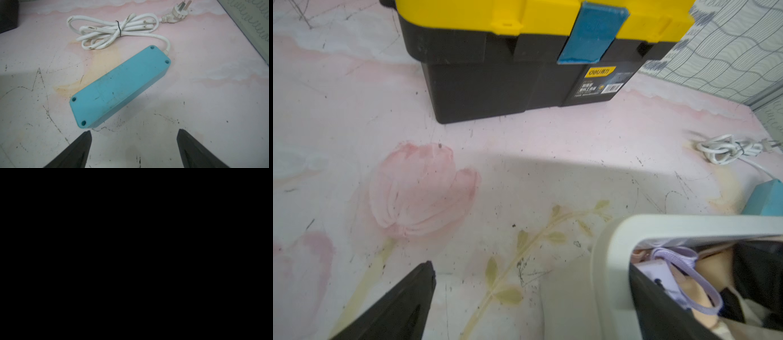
how much do we shift the wrist sideways to center the fingers on the turquoise power strip at pixel 120,85 Left by 19 mm.
In the wrist-mounted camera's picture, how far above or below the tool's aim does the turquoise power strip at pixel 120,85 appear? Up by 22 mm.
find the forward offset of the turquoise power strip at pixel 120,85 from the fingertips along the tool axis 59 mm.
